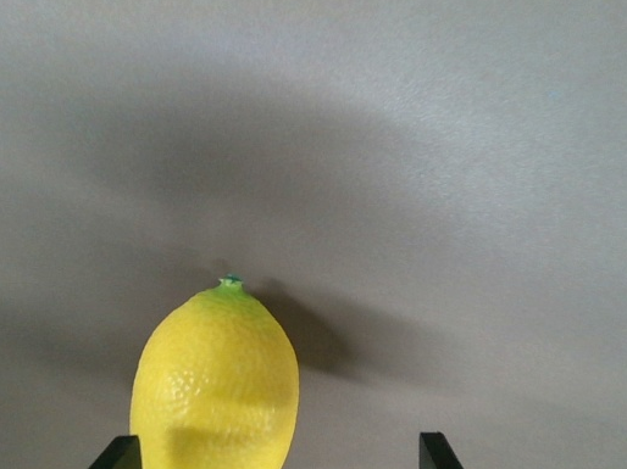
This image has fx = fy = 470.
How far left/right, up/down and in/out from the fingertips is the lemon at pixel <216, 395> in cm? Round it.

left by 2 cm, then up by 2 cm, then back by 1 cm

